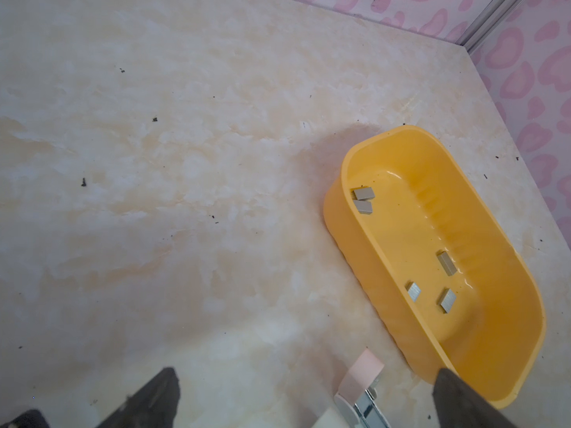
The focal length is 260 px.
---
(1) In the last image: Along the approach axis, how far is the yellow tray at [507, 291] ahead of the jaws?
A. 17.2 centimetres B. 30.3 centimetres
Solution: A. 17.2 centimetres
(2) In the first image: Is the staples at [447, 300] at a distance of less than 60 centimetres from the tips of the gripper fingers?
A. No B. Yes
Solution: B. Yes
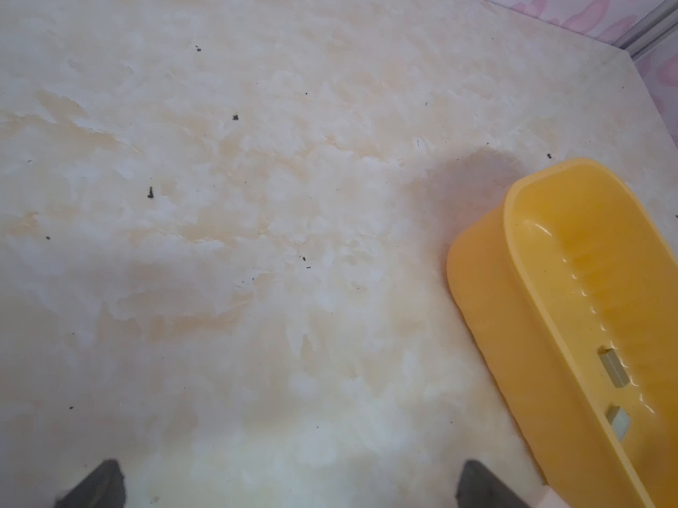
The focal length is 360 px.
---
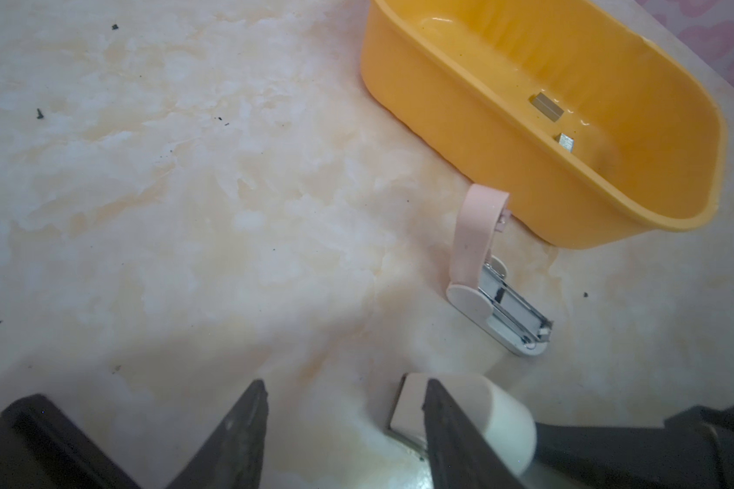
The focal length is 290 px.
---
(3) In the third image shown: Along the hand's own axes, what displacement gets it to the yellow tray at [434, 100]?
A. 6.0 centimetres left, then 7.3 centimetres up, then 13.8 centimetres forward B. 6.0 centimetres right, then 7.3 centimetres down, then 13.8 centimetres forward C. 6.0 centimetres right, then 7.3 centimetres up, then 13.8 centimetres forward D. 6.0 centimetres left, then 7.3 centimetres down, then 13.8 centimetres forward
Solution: C. 6.0 centimetres right, then 7.3 centimetres up, then 13.8 centimetres forward
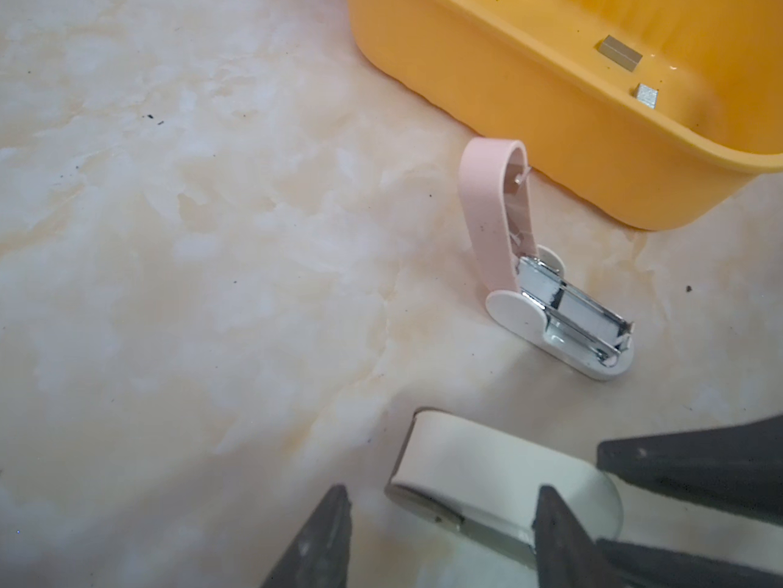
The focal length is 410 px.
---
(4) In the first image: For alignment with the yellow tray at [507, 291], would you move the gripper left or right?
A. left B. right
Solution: B. right
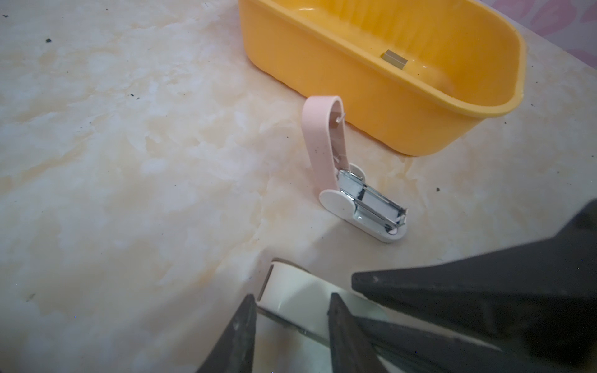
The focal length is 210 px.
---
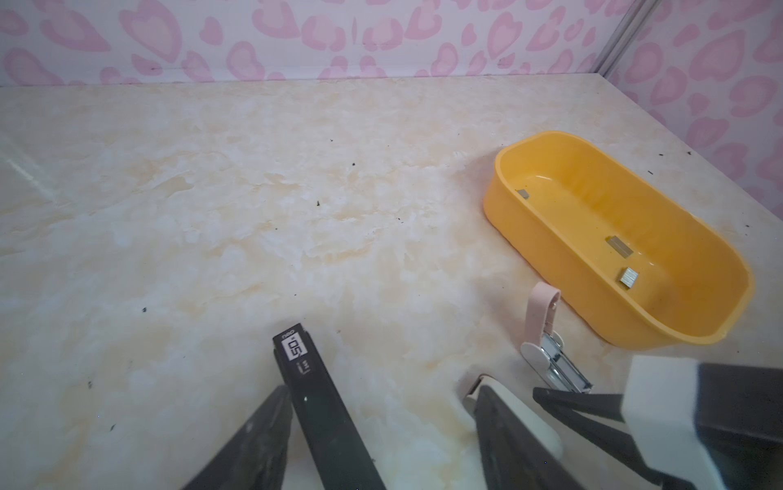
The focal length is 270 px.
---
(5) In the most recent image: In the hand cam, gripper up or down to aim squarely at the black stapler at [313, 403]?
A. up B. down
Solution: B. down
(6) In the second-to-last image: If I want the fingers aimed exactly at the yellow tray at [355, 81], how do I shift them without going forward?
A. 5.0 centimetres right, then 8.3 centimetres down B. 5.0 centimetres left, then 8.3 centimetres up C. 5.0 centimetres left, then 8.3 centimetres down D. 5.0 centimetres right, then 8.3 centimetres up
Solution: D. 5.0 centimetres right, then 8.3 centimetres up
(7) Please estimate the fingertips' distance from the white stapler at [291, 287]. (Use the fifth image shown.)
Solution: 0.9 centimetres
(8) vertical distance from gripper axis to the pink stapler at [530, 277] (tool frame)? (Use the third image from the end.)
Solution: 1.2 centimetres up
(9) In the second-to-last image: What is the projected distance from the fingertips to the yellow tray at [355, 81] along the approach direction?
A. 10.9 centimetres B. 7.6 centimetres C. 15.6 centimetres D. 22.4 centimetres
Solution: A. 10.9 centimetres
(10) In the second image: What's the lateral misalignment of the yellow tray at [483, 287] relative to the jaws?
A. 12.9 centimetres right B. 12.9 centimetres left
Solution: A. 12.9 centimetres right
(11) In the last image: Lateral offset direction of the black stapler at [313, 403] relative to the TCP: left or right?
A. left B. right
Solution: A. left
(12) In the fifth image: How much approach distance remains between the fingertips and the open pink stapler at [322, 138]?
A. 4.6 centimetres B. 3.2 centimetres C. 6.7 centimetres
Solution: A. 4.6 centimetres
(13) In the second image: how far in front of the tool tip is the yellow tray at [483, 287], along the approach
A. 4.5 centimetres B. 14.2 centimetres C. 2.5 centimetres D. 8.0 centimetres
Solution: B. 14.2 centimetres
